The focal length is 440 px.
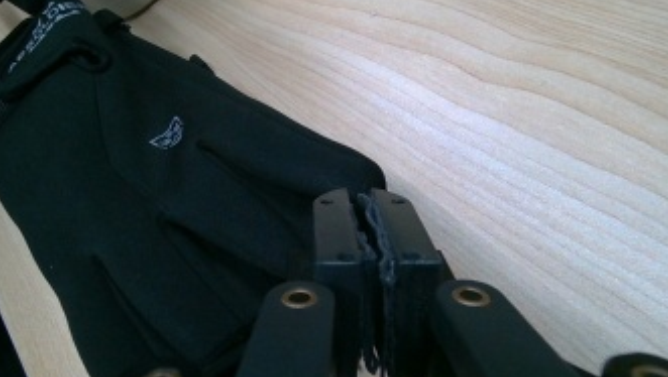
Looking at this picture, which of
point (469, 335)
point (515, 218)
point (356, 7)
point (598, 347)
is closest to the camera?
point (469, 335)

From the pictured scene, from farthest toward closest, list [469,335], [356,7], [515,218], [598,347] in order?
[356,7] → [515,218] → [598,347] → [469,335]

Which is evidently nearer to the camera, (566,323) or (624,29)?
(566,323)

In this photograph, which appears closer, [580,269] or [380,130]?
[580,269]

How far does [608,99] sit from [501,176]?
0.169 ft

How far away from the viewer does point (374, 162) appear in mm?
175

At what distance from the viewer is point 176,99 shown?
0.212m

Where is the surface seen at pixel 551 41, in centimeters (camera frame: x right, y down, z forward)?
(9.4, -6.3, 19.1)

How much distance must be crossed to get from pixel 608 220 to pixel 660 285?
0.025m

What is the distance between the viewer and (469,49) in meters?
0.201

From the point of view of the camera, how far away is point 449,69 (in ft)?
0.652

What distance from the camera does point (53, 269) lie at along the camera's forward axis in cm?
19.1

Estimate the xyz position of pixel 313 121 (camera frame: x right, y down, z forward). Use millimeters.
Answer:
(-10, -31, 205)

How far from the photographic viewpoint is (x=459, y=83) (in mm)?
193

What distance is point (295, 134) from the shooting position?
0.614ft

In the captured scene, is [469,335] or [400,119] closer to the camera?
[469,335]

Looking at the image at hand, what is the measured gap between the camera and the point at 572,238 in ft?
0.500

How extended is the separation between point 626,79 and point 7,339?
12.59 inches

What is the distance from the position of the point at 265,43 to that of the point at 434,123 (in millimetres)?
109

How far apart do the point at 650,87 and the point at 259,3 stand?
19.9 cm

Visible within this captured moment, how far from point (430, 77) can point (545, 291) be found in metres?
0.103

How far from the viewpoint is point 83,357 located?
0.176 meters

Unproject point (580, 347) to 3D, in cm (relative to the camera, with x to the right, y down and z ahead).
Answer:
(7.6, 5.0, 13.7)
